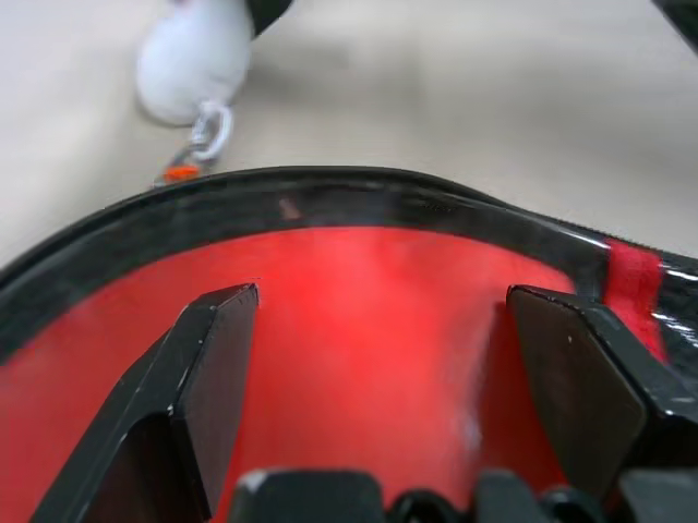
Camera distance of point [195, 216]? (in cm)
12.2 cm

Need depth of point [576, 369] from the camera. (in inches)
2.9 in

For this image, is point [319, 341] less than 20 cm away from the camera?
Yes

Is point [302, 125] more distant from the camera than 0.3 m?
No

